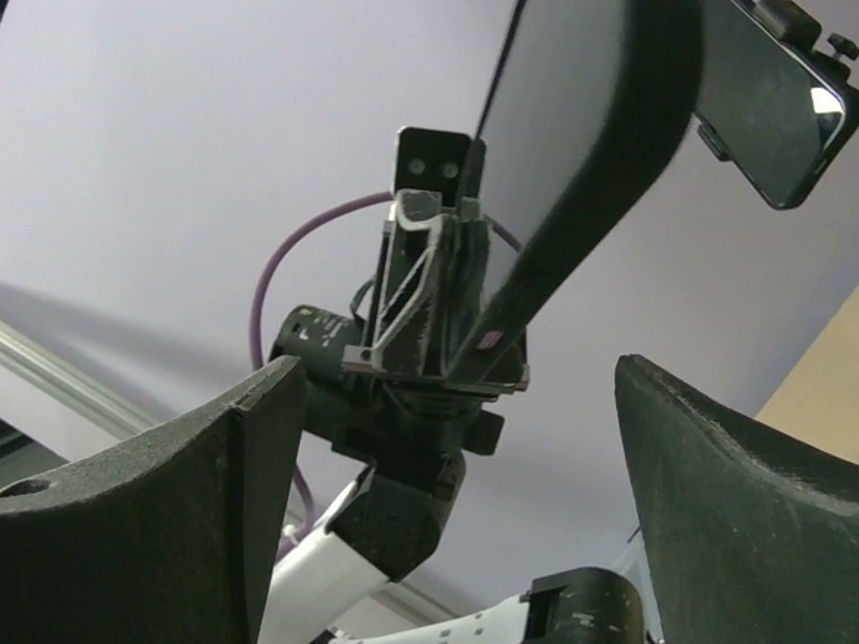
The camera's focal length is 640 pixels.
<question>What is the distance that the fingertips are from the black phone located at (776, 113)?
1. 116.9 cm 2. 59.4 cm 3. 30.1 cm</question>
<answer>3</answer>
